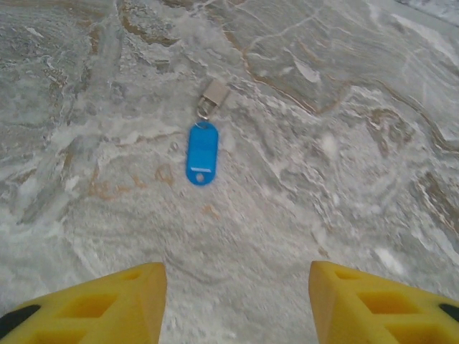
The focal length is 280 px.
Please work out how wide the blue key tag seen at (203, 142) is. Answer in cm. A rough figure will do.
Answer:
The blue key tag seen at (203, 142): about 2 centimetres.
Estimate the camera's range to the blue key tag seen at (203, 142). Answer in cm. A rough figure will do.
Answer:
That's 21 centimetres.
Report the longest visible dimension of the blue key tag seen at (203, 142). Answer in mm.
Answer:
Looks like 50 millimetres.
